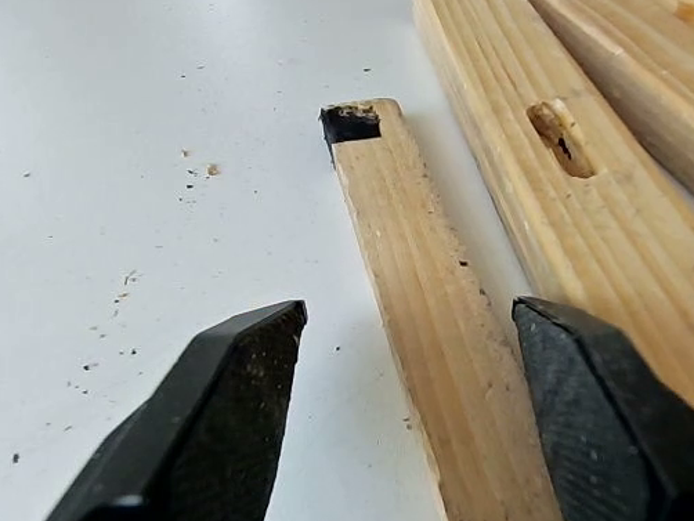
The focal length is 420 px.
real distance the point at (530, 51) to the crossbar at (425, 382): 0.124 meters
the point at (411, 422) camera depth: 0.098 meters
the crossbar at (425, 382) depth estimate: 0.093 meters
